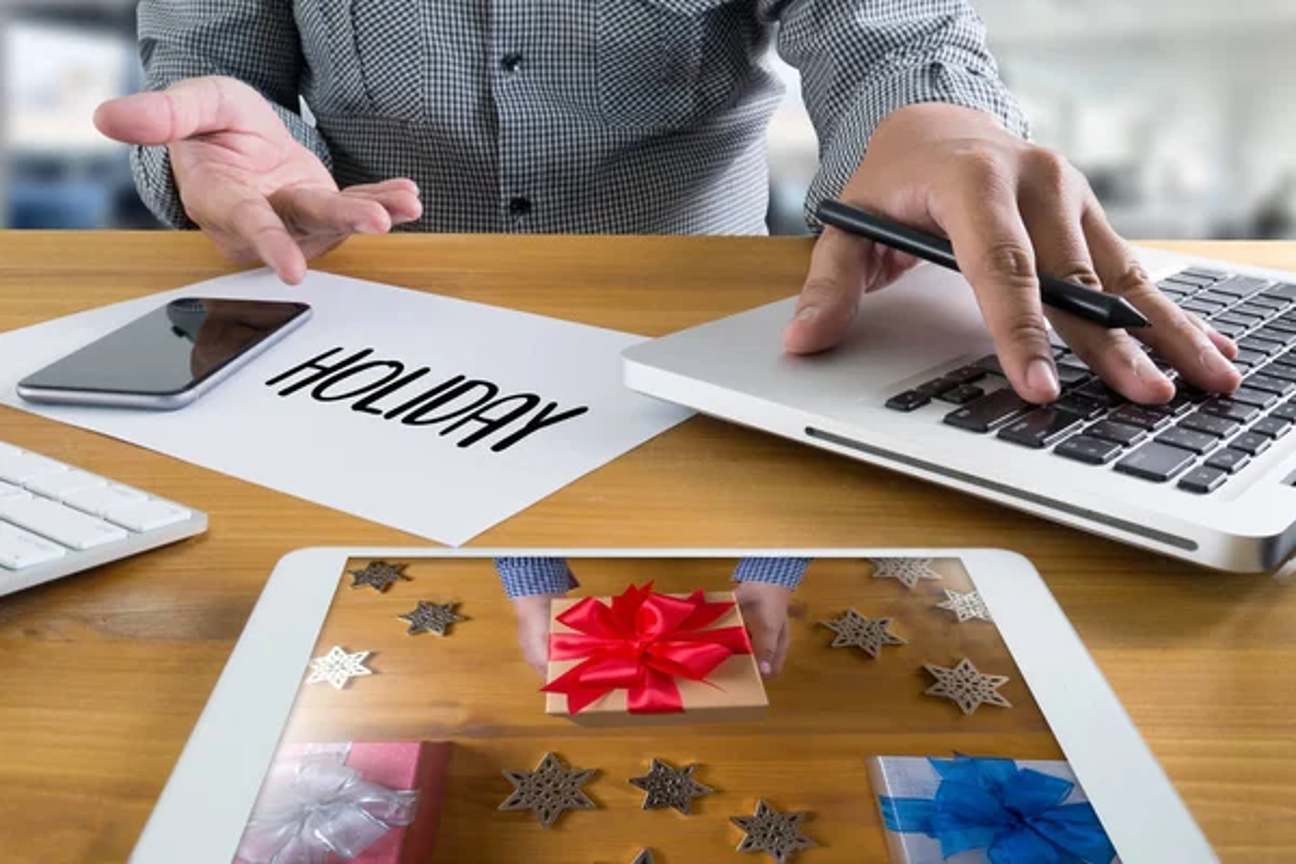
Taking its longest dimension, the keyboard key seen at (990, 411) measures about 2.9 centimeters.
The smartphone seen at (167, 355) and the keyboard key seen at (990, 411) are 32.2 centimeters apart.
In the comparison between the shirt cuff seen at (901, 98) and the smartphone, the closer to the camera is the smartphone.
Along the camera's viewing axis, the black pen is 70.2 centimeters out.
The segment joining the black pen seen at (945, 258) and the shirt cuff seen at (901, 98) has a length of 19.7 centimeters.
In camera coordinates, the keyboard key seen at (990, 411) has a depth of 61.0 centimeters.
